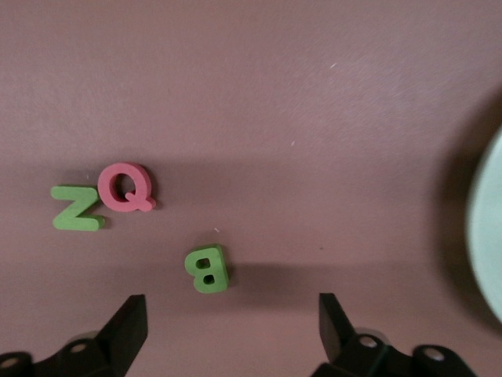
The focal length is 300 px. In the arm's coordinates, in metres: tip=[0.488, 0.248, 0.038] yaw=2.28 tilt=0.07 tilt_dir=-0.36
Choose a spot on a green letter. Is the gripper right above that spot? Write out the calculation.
Green letter: pixel (205, 263)
Going straight down, the gripper lands at: (240, 267)
Gap right in the picture ≈ -0.024 m
Gap up in the picture ≈ 0.002 m
Picture right, in the arm's axes = (cos(yaw), sin(yaw)) = (cos(2.28), sin(2.28)) = (-0.651, 0.759)
Picture up, in the arm's axes = (-sin(yaw), cos(yaw)) = (-0.759, -0.651)
Move = gap right × picture right + gap up × picture up = -0.024 × (-0.651, 0.759) + 0.002 × (-0.759, -0.651) = (0.014, -0.020) m
Goal = tip + move = (0.488, 0.248) + (0.014, -0.020) = (0.502, 0.228) m
Distance to move = √(0.014² + (-0.020)²) = 0.024 m
Lined up (within 0.02 m)? 0.024 ≥ 0.02, so no
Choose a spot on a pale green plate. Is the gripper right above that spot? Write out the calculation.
Pale green plate: pixel (483, 232)
Going straight down, the gripper lands at: (240, 267)
Gap right in the picture ≈ 0.155 m
Gap up in the picture ≈ 0.027 m
Picture right, in the arm's axes = (cos(yaw), sin(yaw)) = (cos(2.28), sin(2.28)) = (-0.651, 0.759)
Picture up, in the arm's axes = (-sin(yaw), cos(yaw)) = (-0.759, -0.651)
Move = gap right × picture right + gap up × picture up = 0.155 × (-0.651, 0.759) + 0.027 × (-0.759, -0.651) = (-0.121, 0.100) m
Goal = tip + move = (0.488, 0.248) + (-0.121, 0.100) = (0.367, 0.348) m
Distance to move = √((-0.121)² + 0.100²) = 0.157 m
Lined up (within 0.02 m)? 0.157 ≥ 0.02, so no
